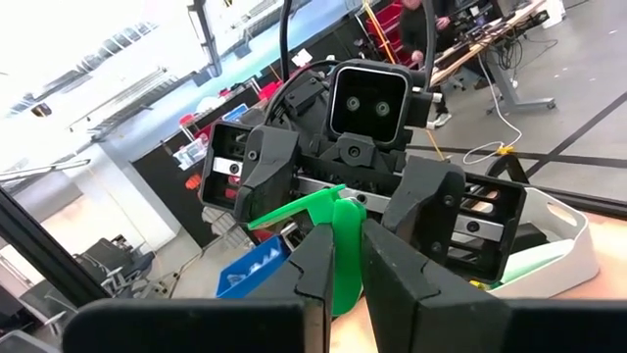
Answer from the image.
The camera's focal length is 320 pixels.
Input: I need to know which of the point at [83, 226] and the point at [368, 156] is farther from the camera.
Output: the point at [83, 226]
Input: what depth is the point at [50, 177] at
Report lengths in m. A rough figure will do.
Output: 4.2 m
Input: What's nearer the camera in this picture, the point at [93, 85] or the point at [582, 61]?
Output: the point at [582, 61]
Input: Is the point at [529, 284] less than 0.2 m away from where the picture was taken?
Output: no
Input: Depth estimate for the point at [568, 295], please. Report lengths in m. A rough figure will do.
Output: 0.4 m
